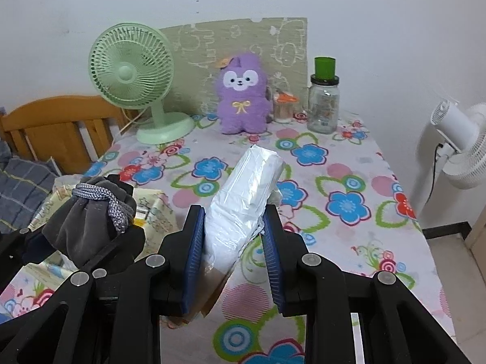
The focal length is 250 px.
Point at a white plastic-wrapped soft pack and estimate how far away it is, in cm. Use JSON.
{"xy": [232, 218], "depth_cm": 11.2}
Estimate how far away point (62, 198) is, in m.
0.335
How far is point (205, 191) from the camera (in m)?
0.462
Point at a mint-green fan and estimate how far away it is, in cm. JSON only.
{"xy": [131, 61], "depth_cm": 49.3}
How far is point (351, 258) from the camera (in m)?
0.298
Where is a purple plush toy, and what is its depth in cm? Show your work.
Location: (244, 107)
Endpoints: (218, 95), (265, 92)
Span in the image = √((265 − 218)² + (95 − 92)²) = 47 px
Real span ≈ 12.2 cm
Depth = focal length × real span / span in the image = 250 × 12.2 / 47 = 64.9 cm
